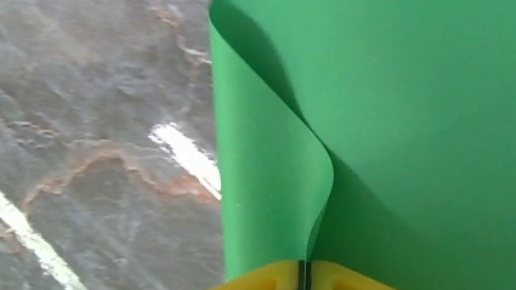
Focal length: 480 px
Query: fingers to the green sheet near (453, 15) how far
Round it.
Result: 0.06 m
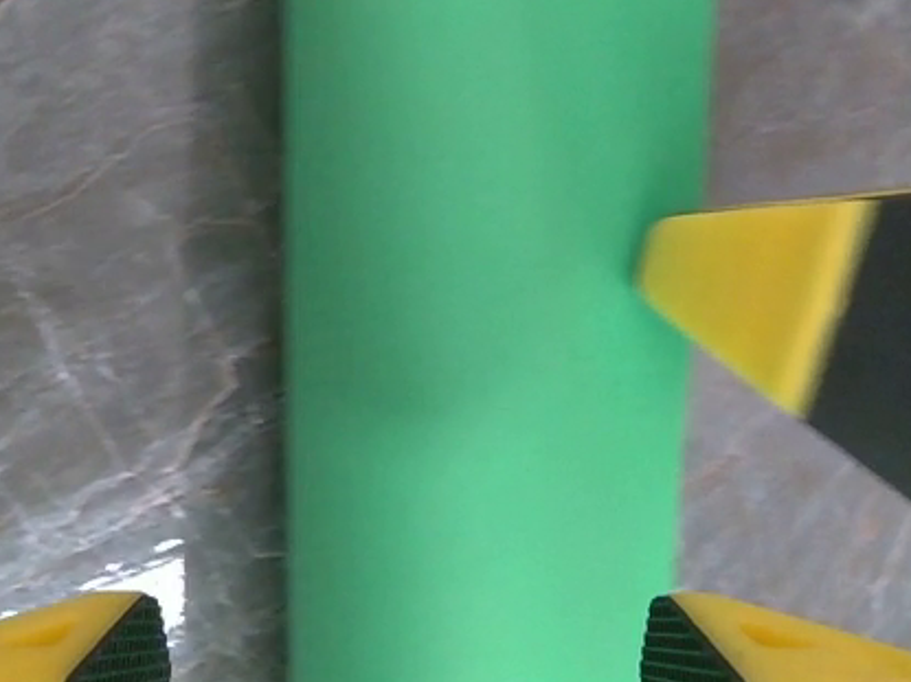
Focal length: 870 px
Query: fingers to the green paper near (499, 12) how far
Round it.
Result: 0.10 m
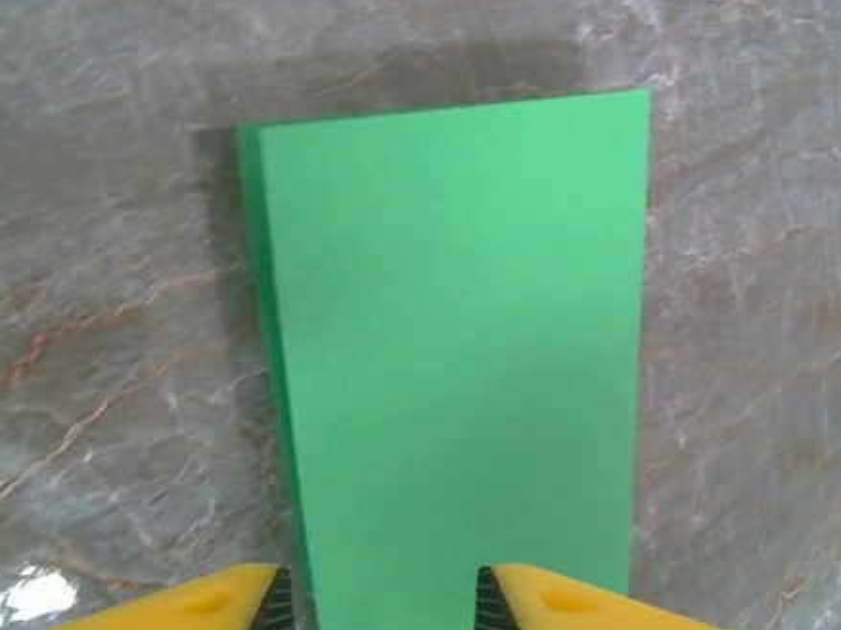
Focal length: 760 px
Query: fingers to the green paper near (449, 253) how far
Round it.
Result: 0.07 m
